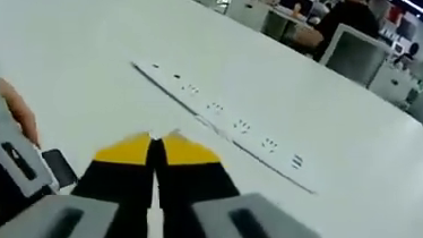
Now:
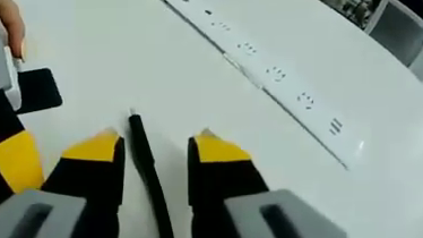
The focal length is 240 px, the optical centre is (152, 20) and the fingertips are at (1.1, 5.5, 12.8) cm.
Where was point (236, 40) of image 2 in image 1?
[205, 101]
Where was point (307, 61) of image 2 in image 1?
[267, 109]
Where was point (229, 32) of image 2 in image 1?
[198, 94]
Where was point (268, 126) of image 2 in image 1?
[241, 172]
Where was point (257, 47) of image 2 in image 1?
[223, 104]
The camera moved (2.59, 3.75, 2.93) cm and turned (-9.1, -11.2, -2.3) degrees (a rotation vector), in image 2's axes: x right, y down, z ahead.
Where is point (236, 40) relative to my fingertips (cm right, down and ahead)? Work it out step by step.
Match in image 1: (205, 101)
Lens distortion: too large to triangulate
Estimated depth ~ 25.5 cm
Right of the camera ~ 9.4 cm
Down from the camera ~ 2.2 cm
Offset = (right, down, depth) - fingertips = (9.4, 2.2, 25.5) - (1.1, 5.5, 12.8) = (8.3, -3.3, 12.7) cm
If I closed now, would that point be between the fingertips? no
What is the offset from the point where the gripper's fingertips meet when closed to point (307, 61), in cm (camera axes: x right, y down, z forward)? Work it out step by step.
Match in image 1: (267, 109)
Lens distortion: too large to triangulate
Estimated depth ~ 25.5 cm
Right of the camera ~ 19.6 cm
Down from the camera ~ 5.2 cm
Offset = (right, down, depth) - fingertips = (19.6, 5.2, 25.5) - (1.1, 5.5, 12.8) = (18.5, -0.3, 12.7) cm
If I closed now, would that point be between the fingertips? no
